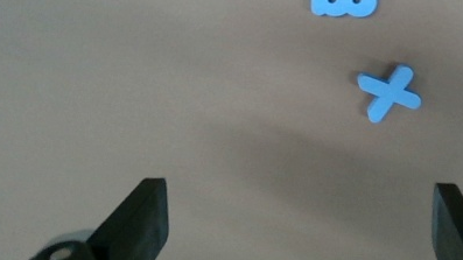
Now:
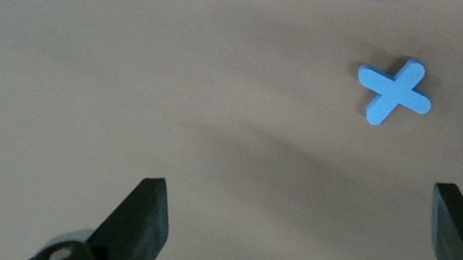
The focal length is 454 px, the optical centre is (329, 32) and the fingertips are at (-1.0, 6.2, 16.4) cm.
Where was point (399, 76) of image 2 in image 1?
[392, 79]
